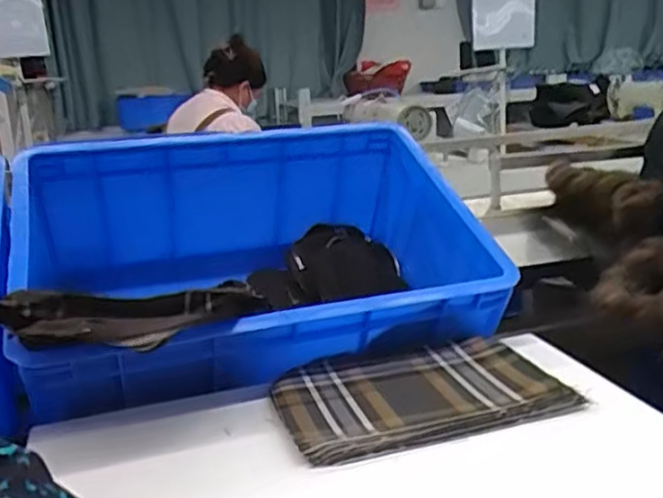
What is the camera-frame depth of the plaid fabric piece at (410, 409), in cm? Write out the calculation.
Opposite edges: (271, 387), (588, 403)
Actual size across the line of sight ~ 29.7 cm
Apparent size = sqrt((588 - 271)**2 + (403 - 387)**2) = 317 px
Focal length ~ 670 px
Distance from the camera = focal length * actual size / apparent size = 670 * 29.7 / 317 = 62.8 cm
